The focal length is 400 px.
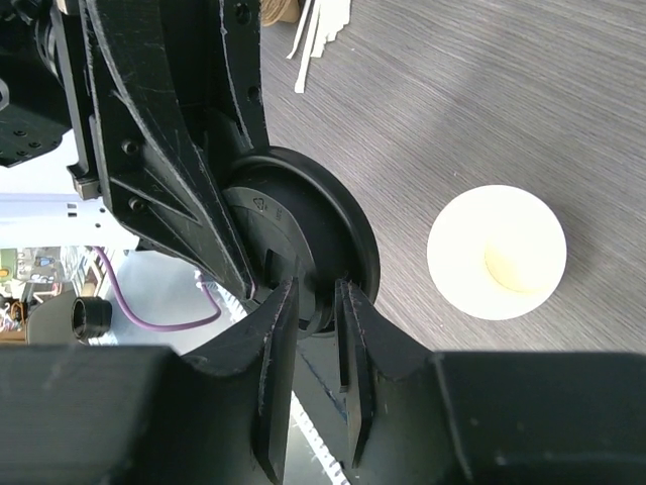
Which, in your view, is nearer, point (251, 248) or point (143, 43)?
point (143, 43)

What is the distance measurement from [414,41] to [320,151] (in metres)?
0.16

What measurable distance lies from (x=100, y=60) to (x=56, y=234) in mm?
359

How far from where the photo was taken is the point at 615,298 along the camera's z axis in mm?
287

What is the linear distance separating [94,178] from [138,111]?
6.0 cm

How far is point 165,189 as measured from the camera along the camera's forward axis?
0.574 ft

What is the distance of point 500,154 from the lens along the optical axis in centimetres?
34.6

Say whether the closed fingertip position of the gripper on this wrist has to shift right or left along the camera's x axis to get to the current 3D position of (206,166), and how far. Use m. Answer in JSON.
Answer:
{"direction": "left", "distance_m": 0.045}

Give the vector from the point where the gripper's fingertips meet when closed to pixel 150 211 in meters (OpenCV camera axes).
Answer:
(-0.081, -0.033, 0.041)

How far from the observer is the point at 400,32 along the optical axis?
0.42m

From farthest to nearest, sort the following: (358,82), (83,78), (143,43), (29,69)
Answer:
(358,82)
(29,69)
(83,78)
(143,43)

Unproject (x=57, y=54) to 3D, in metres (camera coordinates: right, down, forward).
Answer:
(-0.124, -0.087, 0.182)

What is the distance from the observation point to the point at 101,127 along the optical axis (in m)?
0.16

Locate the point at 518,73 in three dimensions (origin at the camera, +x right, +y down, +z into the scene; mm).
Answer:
(168, -146, 338)

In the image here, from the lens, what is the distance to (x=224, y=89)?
0.567 ft

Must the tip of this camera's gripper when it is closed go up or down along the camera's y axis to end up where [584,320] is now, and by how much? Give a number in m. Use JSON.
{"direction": "down", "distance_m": 0.042}

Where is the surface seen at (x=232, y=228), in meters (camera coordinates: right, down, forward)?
(-0.038, -0.005, 0.162)

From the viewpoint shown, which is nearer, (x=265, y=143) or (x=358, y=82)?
(x=265, y=143)

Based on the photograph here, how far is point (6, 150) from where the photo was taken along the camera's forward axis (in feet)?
0.79

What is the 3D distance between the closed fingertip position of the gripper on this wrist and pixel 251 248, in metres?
0.04

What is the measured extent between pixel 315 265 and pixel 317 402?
1.218 feet

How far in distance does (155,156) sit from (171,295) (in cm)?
57.9

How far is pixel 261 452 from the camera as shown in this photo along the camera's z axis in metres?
0.07

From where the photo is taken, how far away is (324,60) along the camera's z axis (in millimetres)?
488

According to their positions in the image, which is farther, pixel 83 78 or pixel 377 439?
pixel 83 78

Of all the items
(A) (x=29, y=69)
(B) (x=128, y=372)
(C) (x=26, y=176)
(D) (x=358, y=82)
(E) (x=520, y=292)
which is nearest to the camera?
(B) (x=128, y=372)

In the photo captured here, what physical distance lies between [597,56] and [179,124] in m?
0.32
